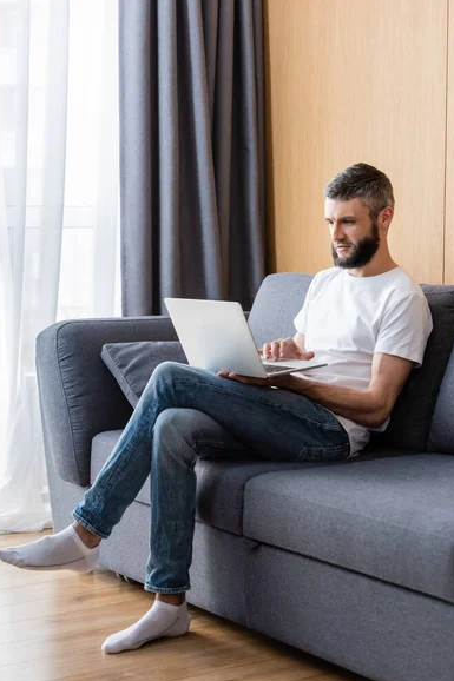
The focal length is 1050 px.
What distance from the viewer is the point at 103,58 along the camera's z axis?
383cm

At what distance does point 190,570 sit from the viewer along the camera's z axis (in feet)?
8.66

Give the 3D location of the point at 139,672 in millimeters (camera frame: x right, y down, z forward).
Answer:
(-190, 724, 2281)

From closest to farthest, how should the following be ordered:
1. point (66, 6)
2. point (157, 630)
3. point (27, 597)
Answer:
point (157, 630), point (27, 597), point (66, 6)

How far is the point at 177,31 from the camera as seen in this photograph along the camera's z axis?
3.88 metres

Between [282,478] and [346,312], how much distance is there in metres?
0.59

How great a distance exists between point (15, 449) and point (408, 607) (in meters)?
2.00

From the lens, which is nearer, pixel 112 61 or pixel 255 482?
pixel 255 482

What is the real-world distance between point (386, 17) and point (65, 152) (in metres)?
1.20

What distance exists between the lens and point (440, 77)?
312 centimetres

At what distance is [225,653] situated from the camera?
241cm

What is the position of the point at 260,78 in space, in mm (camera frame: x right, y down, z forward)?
(126, -1005, 4010)

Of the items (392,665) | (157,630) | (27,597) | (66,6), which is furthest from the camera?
(66,6)

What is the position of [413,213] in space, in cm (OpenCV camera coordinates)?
(58, -39, 325)

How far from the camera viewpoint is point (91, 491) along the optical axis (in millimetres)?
2506

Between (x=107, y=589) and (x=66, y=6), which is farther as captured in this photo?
(x=66, y=6)

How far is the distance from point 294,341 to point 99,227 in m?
1.37

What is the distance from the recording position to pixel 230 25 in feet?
12.9

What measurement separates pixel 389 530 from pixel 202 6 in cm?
254

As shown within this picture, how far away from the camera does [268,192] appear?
13.4 ft

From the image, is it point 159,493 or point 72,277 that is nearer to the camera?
point 159,493

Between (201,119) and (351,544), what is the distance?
2.17 metres

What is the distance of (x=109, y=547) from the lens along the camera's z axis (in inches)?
118
